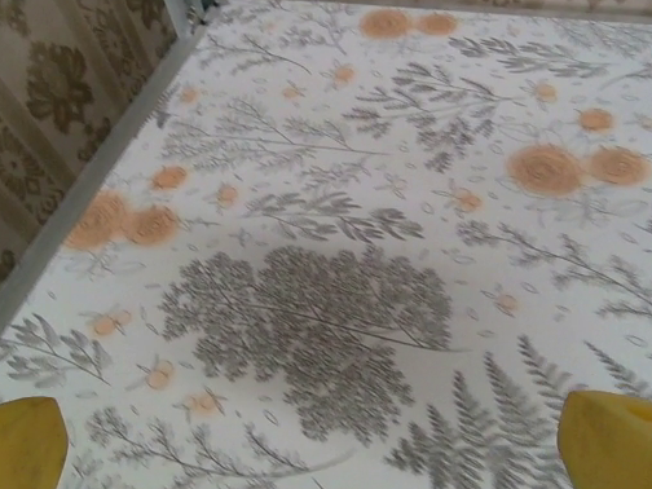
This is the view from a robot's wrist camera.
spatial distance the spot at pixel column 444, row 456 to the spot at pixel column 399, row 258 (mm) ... 104
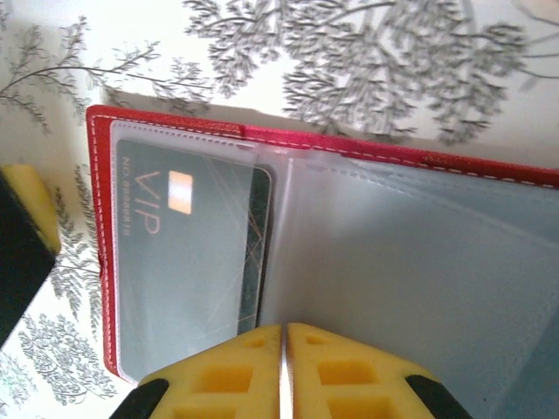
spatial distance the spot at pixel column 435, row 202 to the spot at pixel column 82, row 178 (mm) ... 122
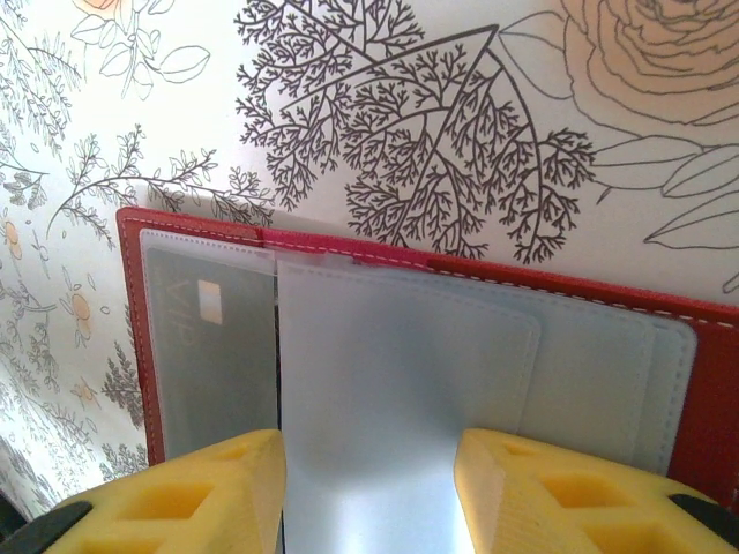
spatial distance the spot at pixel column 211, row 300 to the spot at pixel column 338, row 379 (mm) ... 42
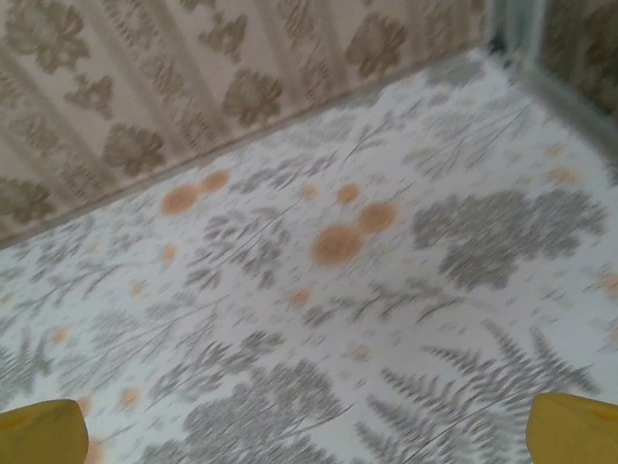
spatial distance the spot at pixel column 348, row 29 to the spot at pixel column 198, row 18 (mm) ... 149
